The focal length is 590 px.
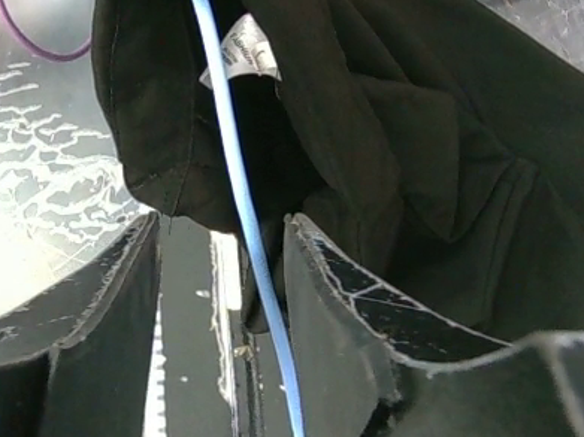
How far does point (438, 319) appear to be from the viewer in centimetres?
8.6

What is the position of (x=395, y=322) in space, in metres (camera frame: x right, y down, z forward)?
(0.014, 0.014, 0.084)

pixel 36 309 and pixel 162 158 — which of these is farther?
pixel 162 158

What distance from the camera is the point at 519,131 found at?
352 millimetres

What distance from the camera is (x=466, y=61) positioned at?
34.1cm

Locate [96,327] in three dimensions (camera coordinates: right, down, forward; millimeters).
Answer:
(-26, 15, 78)

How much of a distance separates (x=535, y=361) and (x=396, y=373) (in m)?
0.019

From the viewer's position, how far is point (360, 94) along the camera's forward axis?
19.6 centimetres

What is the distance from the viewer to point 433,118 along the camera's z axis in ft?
0.877

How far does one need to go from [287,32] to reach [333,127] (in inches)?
1.42

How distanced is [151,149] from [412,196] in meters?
0.134

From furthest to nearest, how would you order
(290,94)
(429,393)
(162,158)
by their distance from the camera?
(162,158) → (290,94) → (429,393)

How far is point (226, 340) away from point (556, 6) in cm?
35.0

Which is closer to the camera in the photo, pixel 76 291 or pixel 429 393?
pixel 429 393

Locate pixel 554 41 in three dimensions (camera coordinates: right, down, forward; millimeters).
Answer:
(192, -131, 439)

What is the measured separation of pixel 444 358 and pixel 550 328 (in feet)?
0.982

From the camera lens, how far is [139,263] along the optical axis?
0.108 metres

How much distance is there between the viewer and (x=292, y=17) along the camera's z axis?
0.525 feet

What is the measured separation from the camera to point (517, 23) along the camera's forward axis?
0.447m

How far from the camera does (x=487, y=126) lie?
349mm

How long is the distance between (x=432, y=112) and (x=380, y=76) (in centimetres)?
3.1

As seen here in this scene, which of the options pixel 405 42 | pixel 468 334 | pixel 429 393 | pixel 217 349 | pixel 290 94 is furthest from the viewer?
pixel 217 349

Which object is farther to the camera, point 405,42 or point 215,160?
point 405,42
